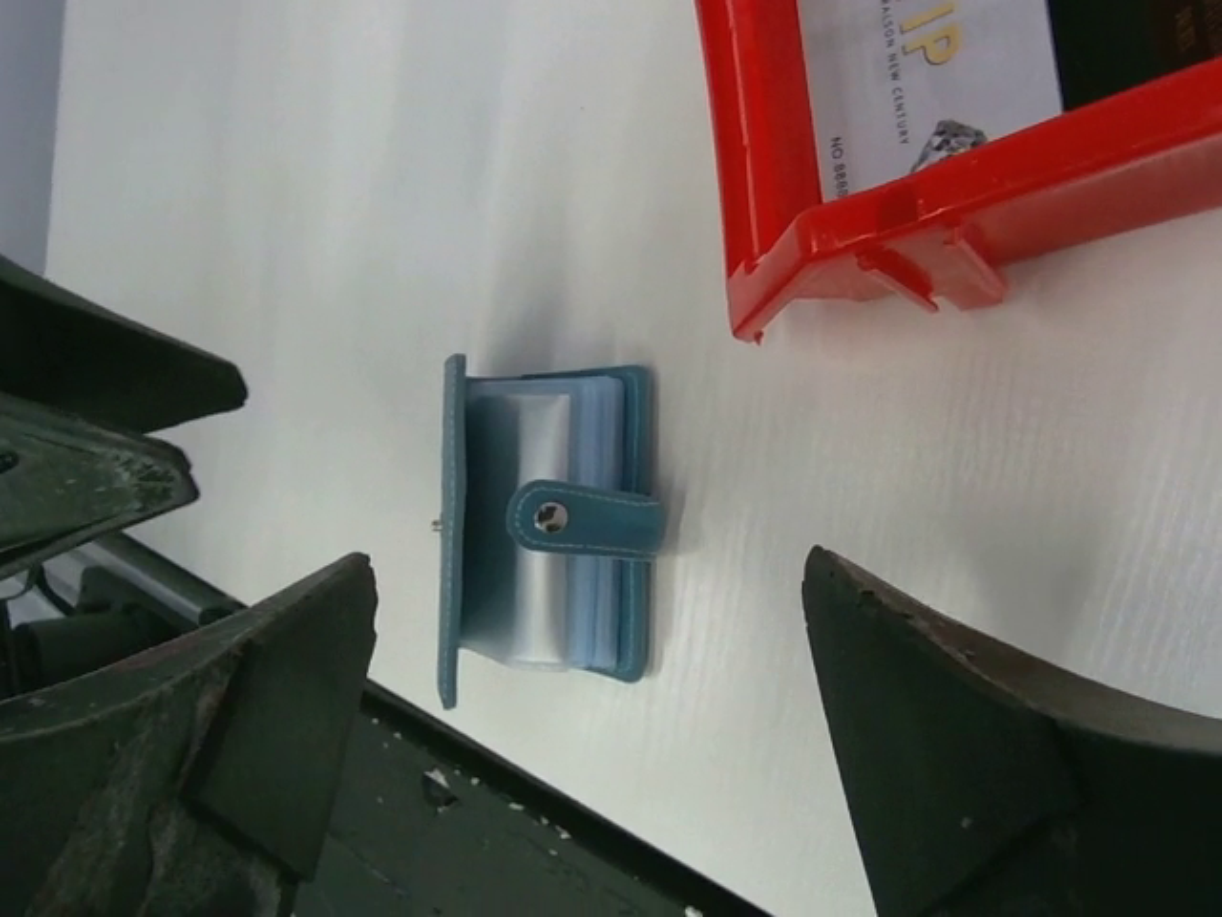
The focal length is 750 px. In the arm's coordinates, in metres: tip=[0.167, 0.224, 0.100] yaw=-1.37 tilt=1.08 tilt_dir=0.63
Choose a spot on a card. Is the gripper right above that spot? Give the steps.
Card: at (936, 77)
Spot straight below the gripper: (781, 549)
Error right in the picture ~ 0.053 m
Error up in the picture ~ 0.114 m
Picture right, in the arm's axes = (cos(yaw), sin(yaw)) = (cos(-1.37), sin(-1.37)) = (0.199, -0.980)
Picture up, in the arm's axes = (-sin(yaw), cos(yaw)) = (0.980, 0.199)
Move = error right * picture right + error up * picture up = 0.053 * (0.199, -0.980) + 0.114 * (0.980, 0.199) = (0.122, -0.029) m
Target = tip + move = (0.167, 0.224) + (0.122, -0.029) = (0.289, 0.195) m
Length of the move = sqrt(0.122**2 + (-0.029)**2) = 0.125 m
Lined up (within 0.02 m)? 0.125 >= 0.02, so no
